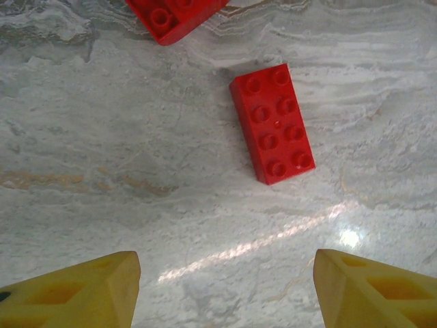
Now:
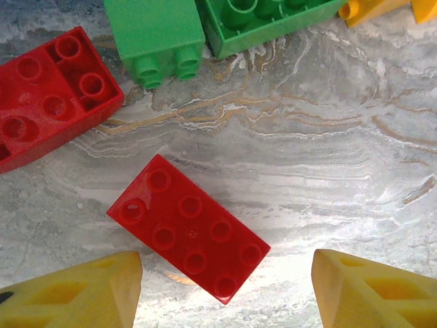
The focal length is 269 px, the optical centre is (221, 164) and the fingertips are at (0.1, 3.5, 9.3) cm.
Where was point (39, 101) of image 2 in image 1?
out of view
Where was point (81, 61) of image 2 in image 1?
out of view
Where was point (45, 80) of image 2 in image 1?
out of view
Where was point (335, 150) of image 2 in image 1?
[391, 19]
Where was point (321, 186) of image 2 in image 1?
[383, 48]
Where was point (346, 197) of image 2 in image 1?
[402, 56]
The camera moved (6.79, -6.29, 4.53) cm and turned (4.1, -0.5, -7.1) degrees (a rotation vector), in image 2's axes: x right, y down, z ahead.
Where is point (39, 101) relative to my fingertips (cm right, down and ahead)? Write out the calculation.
Match in image 1: out of view, so can't triangulate
Depth by eye ~ 10.1 cm
Right of the camera ~ -7.0 cm
Down from the camera ~ -2.4 cm
Offset = (right, down, depth) - fingertips = (-7.0, -2.4, 10.1) - (0.1, 3.5, 9.3) = (-7.1, -5.9, 0.8) cm
Is that point where the fingertips would close? no
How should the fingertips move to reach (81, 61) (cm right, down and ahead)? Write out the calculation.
Match in image 1: out of view, so can't triangulate
Depth by eye ~ 10.5 cm
Right of the camera = (x - centre x) * depth / focal length = (81 - 221) * 10.5 / 269 = -5.5 cm
Down from the camera = (y - centre y) * depth / focal length = (61 - 164) * 10.5 / 269 = -4.0 cm
Offset = (right, down, depth) - fingertips = (-5.5, -4.0, 10.5) - (0.1, 3.5, 9.3) = (-5.6, -7.5, 1.2) cm
Is that point where the fingertips would close? no
